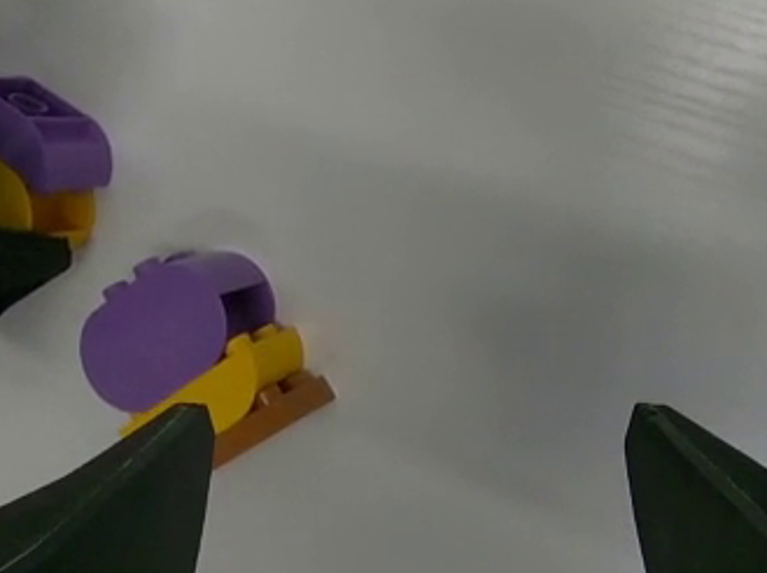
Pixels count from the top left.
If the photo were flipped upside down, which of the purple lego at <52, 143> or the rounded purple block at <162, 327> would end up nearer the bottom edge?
The purple lego.
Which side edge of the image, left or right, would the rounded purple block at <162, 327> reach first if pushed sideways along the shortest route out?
Left.
